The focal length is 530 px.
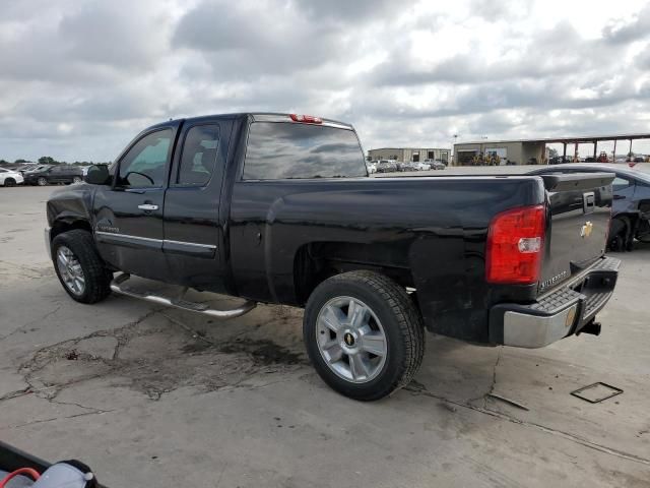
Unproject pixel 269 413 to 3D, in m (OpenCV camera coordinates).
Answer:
(-0.35, 1.07, 3.33)

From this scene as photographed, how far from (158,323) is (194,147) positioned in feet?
5.88

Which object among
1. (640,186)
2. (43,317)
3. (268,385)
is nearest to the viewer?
(268,385)

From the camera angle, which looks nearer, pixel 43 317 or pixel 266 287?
pixel 266 287

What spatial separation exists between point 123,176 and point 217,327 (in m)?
1.75

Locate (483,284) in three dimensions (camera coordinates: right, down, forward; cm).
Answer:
(88, 22, 293)

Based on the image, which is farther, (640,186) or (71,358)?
(640,186)

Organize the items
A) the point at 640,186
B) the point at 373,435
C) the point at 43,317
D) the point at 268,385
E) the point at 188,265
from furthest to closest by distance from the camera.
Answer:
the point at 640,186 → the point at 43,317 → the point at 188,265 → the point at 268,385 → the point at 373,435

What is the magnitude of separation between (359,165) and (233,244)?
187cm

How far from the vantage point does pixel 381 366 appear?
3307 millimetres

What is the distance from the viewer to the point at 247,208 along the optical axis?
153 inches

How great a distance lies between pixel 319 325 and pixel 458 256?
109 centimetres

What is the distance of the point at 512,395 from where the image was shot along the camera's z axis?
3.56 meters

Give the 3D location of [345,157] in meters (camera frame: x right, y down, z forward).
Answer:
(0.20, -0.85, 5.16)

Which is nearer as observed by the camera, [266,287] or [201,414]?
[201,414]

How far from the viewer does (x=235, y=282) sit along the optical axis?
4.12 m

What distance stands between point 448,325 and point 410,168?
63883 millimetres

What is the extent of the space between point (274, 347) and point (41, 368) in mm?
1822

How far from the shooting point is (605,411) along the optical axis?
3.34m

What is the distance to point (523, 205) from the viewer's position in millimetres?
2779

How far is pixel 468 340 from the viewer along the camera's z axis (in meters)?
3.07

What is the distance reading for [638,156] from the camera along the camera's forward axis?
190 ft

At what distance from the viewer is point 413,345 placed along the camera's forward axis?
3.19 m
